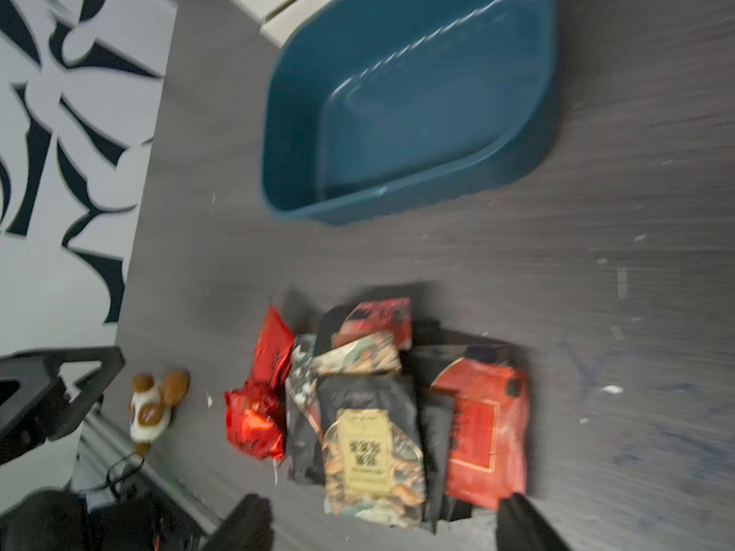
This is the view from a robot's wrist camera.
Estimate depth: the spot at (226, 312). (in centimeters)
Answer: ~48.9 cm
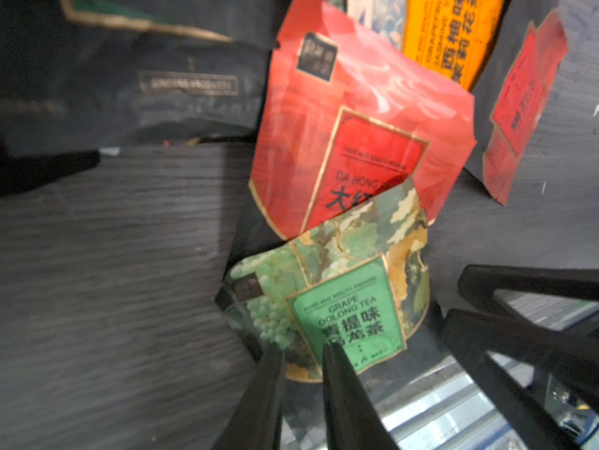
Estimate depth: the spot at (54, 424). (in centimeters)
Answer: ~7.1 cm
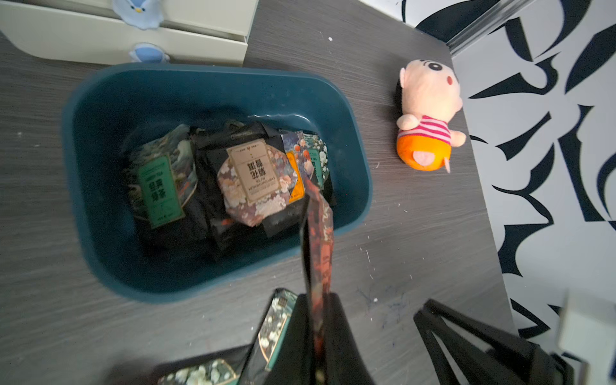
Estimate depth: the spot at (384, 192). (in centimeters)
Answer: ~35.4 cm
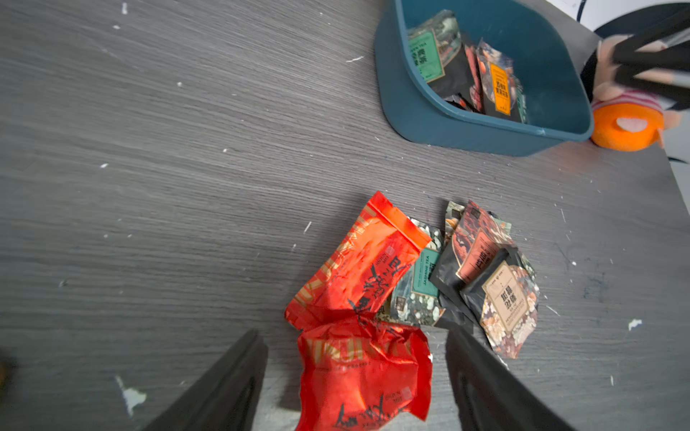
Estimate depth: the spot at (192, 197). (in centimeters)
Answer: ~16.2 cm
